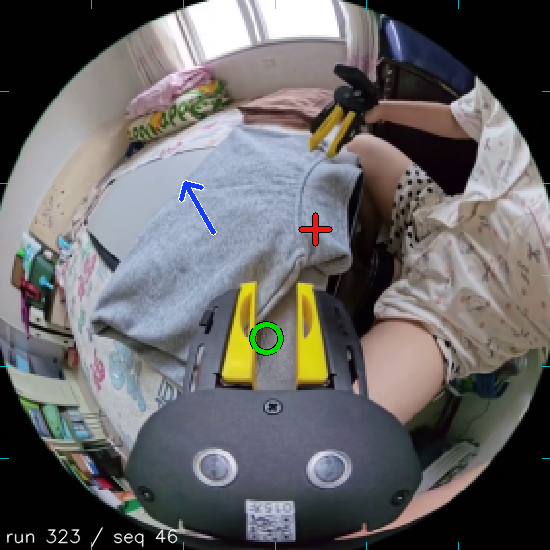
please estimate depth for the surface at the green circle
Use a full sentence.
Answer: The surface at the green circle lies at roughly 18.0cm from the camera.
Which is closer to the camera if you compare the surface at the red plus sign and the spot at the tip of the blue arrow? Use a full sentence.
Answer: Looking at the surface at the red plus sign and the spot at the tip of the blue arrow, what sits nearer the lens is the surface at the red plus sign.
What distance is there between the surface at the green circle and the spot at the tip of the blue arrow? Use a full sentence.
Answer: Taking depth into account, the surface at the green circle and the spot at the tip of the blue arrow are 37.3cm apart.
